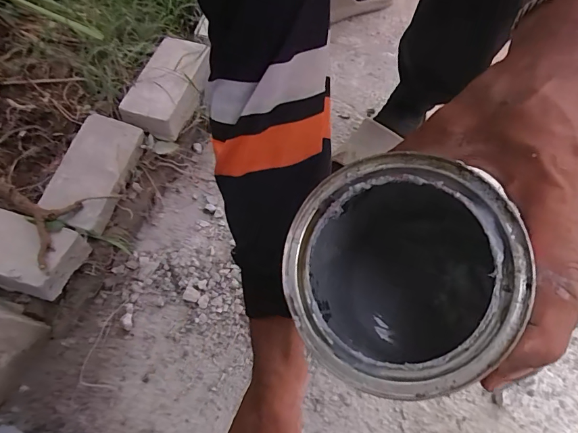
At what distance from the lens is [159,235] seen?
0.637 metres

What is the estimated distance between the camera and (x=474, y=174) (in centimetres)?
16.4

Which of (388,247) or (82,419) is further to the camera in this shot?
(82,419)

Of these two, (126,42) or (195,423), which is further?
(126,42)

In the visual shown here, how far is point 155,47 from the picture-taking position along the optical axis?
69.3cm

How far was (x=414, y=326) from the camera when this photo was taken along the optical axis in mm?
262

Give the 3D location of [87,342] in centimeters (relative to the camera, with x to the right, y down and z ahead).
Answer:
(-29.0, 18.2, 56.1)

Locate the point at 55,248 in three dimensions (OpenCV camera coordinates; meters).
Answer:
(-0.316, 0.043, 0.527)

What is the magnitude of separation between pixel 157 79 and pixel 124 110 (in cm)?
8.1

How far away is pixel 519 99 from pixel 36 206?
59.1 centimetres

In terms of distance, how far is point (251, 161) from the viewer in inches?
10.92

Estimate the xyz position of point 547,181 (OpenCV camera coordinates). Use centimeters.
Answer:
(11.3, -1.5, 17.3)

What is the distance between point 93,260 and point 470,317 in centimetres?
52.4

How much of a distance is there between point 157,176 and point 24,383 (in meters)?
0.345

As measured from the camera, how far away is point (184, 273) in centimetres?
60.6

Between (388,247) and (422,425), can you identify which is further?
(422,425)

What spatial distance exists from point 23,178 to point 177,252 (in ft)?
0.930

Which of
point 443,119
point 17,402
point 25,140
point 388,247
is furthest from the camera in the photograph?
point 25,140

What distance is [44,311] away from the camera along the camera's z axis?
1.781ft

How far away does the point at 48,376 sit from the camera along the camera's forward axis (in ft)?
1.777

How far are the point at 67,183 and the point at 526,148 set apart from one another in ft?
1.935

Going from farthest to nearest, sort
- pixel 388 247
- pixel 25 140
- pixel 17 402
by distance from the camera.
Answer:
pixel 25 140 > pixel 17 402 > pixel 388 247

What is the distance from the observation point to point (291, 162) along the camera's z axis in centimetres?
28.7
